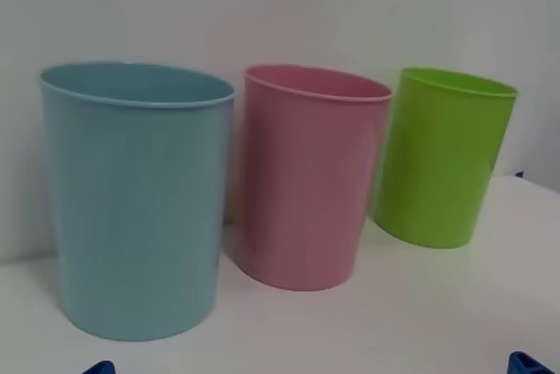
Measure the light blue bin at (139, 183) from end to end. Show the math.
Physical size ≈ 26.2 cm
Edges: (137, 64), (137, 340)
Size in pixels = 340 − 64 = 276 px
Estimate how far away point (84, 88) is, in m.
0.475
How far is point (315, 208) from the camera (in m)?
0.537
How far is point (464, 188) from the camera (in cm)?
68.5
